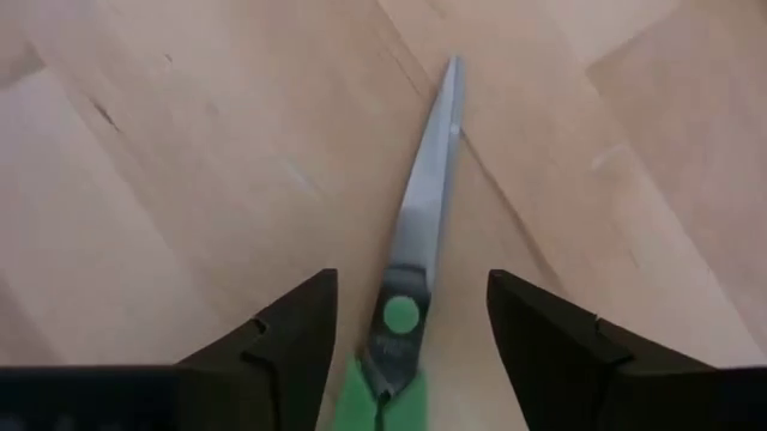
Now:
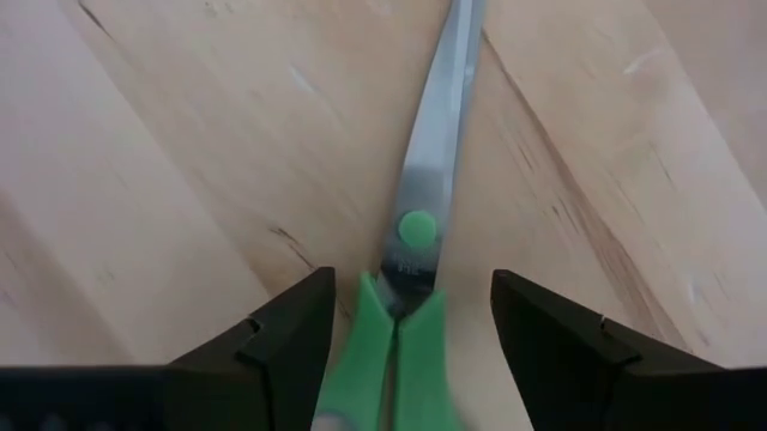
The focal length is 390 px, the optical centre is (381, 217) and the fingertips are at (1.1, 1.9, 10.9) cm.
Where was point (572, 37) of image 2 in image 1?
[542, 136]
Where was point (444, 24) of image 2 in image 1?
[428, 117]
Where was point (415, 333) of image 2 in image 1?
[398, 414]
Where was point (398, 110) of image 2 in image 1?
[384, 202]
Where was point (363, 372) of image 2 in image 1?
out of view
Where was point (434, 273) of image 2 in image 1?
[417, 354]
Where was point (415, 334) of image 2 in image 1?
[398, 415]
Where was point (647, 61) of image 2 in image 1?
[610, 157]
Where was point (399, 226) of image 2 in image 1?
[384, 312]
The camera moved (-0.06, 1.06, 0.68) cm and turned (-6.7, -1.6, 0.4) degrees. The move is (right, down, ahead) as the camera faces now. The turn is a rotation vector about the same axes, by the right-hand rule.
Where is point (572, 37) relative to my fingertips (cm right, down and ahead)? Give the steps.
In image 1: (542, 136)
Lens distortion: small
Without the rotation = (542, 136) rotated by (6.7, 1.6, -0.4) degrees = (560, 84)
Parallax in y = 84 - 37 = 47 px
Pixels from centre = 84 - 217 = -133 px
Depth = (focal length · move down - pixels from centre · move ahead) / parallax = (390 · 1.06 - (-133) · 0.68) / 47 = (413.4 - (-90.44)) / 47 = 503.84 / 47 = 10.7 cm
Right of the camera = (x - centre x) · depth / focal length = (572 - 381) · 10.7 / 390 = 5.2 cm
Down from the camera = (y - centre y) · depth / focal length = (37 - 217) · 10.7 / 390 = -4.9 cm
From the fingertips = (right, down, depth) - fingertips = (5.2, -4.9, 10.7) - (1.1, 1.9, 10.9) = (4.1, -6.8, -0.2) cm
Between the fingers? no
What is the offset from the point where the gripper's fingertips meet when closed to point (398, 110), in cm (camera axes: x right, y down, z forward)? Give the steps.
In image 1: (384, 202)
Lens distortion: small
Without the rotation = (384, 202) rotated by (6.7, 1.6, -0.4) degrees = (395, 156)
Parallax in y = 156 - 110 = 46 px
Pixels from centre = 156 - 217 = -61 px
Depth = (focal length · move down - pixels from centre · move ahead) / parallax = (390 · 1.06 - (-61) · 0.68) / 46 = (413.4 - (-41.48)) / 46 = 454.88 / 46 = 9.9 cm
Right of the camera = (x - centre x) · depth / focal length = (398 - 381) · 9.9 / 390 = 0.4 cm
Down from the camera = (y - centre y) · depth / focal length = (110 - 217) · 9.9 / 390 = -2.7 cm
From the fingertips = (right, down, depth) - fingertips = (0.4, -2.7, 9.9) - (1.1, 1.9, 10.9) = (-0.7, -4.6, -1.0) cm
Between the fingers? no
